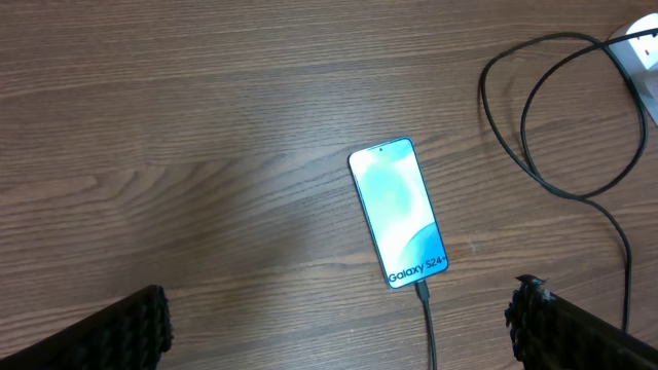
1. I need to center on the phone near <385, 168>. Shift left or right?
The answer is right.
2. The phone near <385, 168> — how far ahead of the fingertips along the approach axis?
26.9 cm in the pointing direction.
